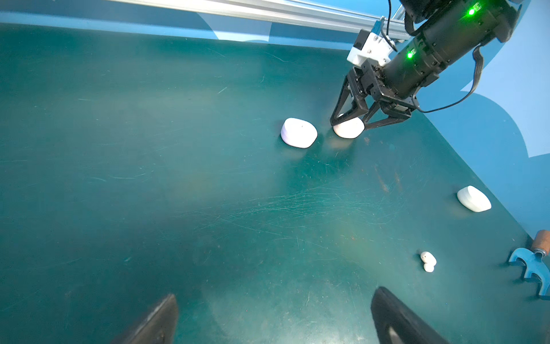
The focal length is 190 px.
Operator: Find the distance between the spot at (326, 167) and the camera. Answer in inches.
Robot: around 12.9 in
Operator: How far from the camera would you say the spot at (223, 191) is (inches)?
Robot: around 9.8 in
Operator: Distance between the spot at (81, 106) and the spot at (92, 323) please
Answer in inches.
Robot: around 9.2 in
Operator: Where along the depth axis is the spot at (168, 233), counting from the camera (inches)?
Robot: around 8.2 in
